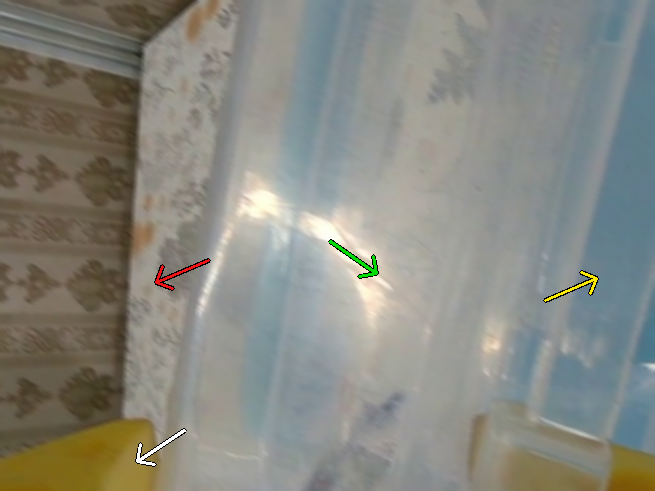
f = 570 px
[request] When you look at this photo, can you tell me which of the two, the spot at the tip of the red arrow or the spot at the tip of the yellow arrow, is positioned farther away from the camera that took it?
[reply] The spot at the tip of the red arrow.
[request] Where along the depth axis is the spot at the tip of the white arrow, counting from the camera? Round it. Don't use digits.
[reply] Eight centimetres.
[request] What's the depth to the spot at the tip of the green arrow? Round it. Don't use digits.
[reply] Eighteen centimetres.
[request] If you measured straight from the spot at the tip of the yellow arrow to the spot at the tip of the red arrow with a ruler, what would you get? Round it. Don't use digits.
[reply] Fifty-four centimetres.
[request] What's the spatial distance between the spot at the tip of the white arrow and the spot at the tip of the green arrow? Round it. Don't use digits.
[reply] Ten centimetres.
